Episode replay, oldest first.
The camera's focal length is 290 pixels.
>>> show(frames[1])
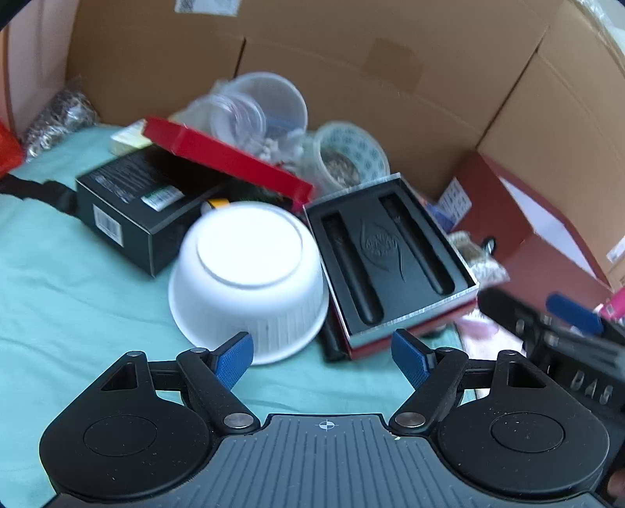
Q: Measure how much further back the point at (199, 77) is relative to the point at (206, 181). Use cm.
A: The point at (199, 77) is farther by 6.6 centimeters.
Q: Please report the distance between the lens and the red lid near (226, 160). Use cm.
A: That's 18.4 centimeters.
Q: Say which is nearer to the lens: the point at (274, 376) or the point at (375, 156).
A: Pretty sure it's the point at (274, 376).
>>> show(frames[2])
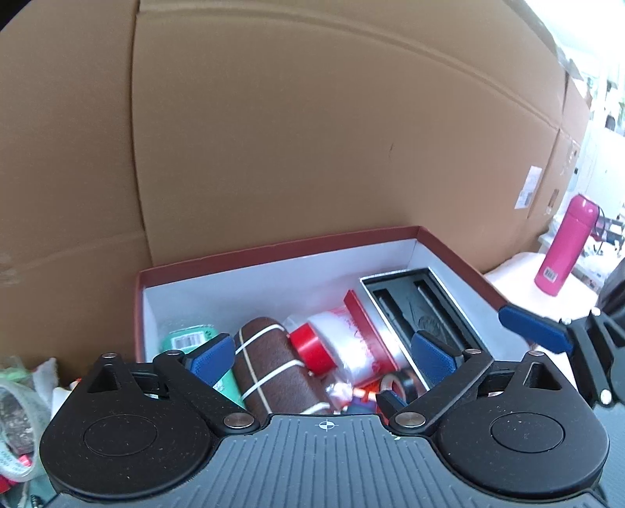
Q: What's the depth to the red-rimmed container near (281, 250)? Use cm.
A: It's roughly 24.5 centimeters from the lens.
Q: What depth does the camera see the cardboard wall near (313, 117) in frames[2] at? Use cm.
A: The depth is 19.6 centimeters.
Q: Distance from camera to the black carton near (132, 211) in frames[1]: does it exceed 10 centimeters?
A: Yes
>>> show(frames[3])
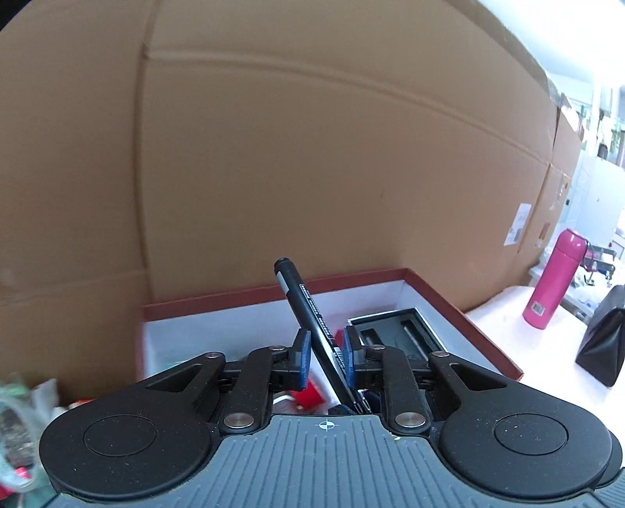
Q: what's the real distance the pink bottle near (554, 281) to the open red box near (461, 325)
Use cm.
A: About 31.1 centimeters, straight-line.
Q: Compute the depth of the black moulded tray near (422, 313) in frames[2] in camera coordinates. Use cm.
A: Roughly 26.1 centimeters.
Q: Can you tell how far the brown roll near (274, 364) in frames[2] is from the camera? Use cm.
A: That's 20.9 centimeters.
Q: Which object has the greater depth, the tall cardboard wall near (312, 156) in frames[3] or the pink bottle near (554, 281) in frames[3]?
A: Looks like the pink bottle.
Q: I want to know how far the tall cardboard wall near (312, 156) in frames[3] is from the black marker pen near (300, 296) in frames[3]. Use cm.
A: It comes to 12.4 centimeters.
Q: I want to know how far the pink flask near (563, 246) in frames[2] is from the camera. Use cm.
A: Around 38.6 centimeters.
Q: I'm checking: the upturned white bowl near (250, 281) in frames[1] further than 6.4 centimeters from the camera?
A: Yes
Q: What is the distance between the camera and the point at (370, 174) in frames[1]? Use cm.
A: Depth: 32.6 centimeters.
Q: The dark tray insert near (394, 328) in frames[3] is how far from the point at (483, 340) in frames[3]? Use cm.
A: About 9.3 centimeters.
